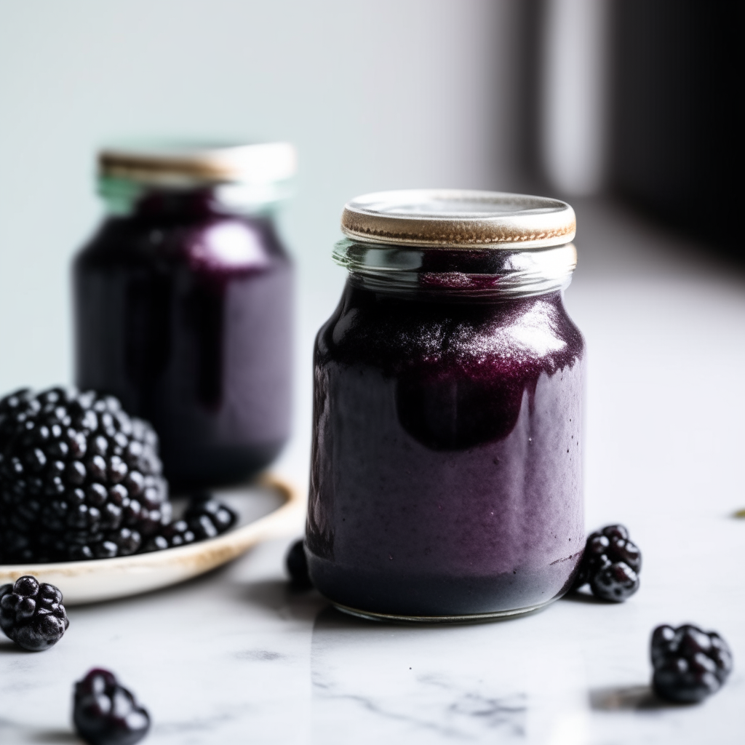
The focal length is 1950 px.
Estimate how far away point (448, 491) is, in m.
0.479
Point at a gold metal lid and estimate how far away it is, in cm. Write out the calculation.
Pixel: (457, 218)
Edge pixels: (341, 216), (576, 222)
Apparent span = √((576 − 341)² + (222 − 216)²) = 235 px
Real span ≈ 5.8 cm
Depth = focal length × real span ÷ apparent span = 1950 × 5.8 ÷ 235 = 48.1 cm
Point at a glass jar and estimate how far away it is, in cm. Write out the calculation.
Pixel: (448, 411)
Edge pixels: (433, 617), (463, 193)
Apparent span = √((463 − 433)² + (617 − 193)²) = 425 px
Real span ≈ 10.5 cm
Depth = focal length × real span ÷ apparent span = 1950 × 10.5 ÷ 425 = 48.2 cm
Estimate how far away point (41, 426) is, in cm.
52.3
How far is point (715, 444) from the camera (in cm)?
66.1
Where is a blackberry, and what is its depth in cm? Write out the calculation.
Pixel: (194, 524)
Edge pixels: (144, 549), (229, 508)
Apparent span = √((229 − 144)² + (549 − 508)²) = 94 px
Real span ≈ 2.7 cm
Depth = focal length × real span ÷ apparent span = 1950 × 2.7 ÷ 94 = 56.0 cm
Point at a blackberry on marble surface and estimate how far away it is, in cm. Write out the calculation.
Pixel: (610, 564)
Edge pixels: (610, 599), (611, 525)
Apparent span = √((611 − 610)² + (599 − 525)²) = 74 px
Real span ≈ 2.0 cm
Depth = focal length × real span ÷ apparent span = 1950 × 2.0 ÷ 74 = 52.7 cm
